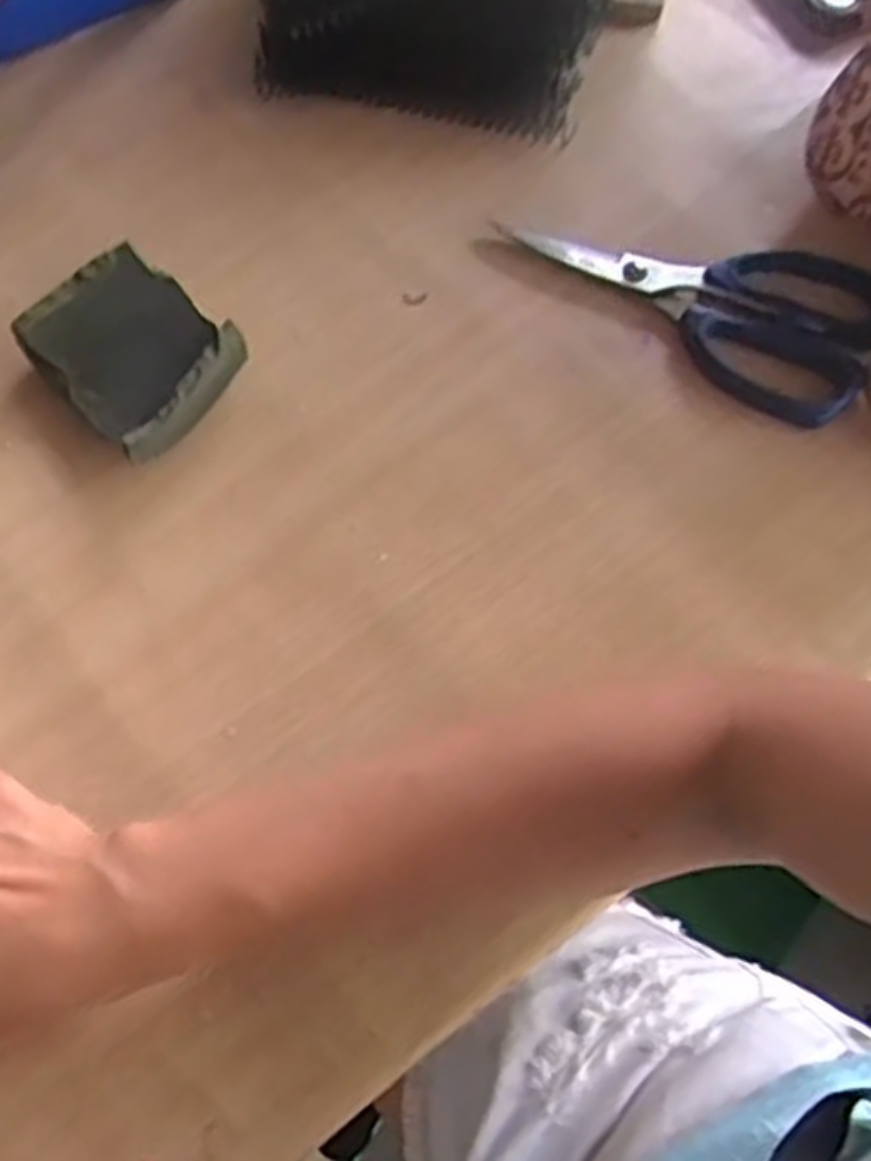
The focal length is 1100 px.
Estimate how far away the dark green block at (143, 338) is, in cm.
49.6
